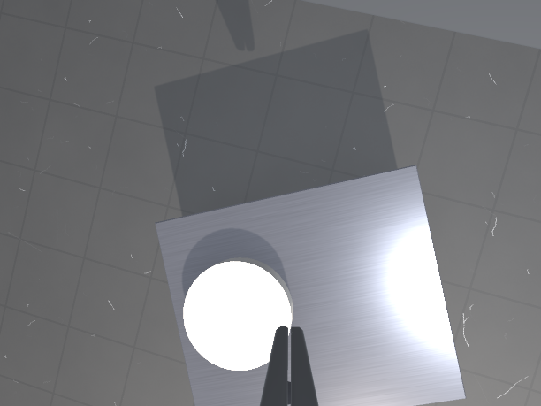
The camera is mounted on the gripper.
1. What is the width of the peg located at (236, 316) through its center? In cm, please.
4.4 centimeters
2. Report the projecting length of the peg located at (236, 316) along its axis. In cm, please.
0.9 centimeters
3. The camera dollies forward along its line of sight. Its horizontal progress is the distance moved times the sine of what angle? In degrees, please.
8 deg
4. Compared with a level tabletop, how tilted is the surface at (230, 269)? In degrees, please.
0 deg
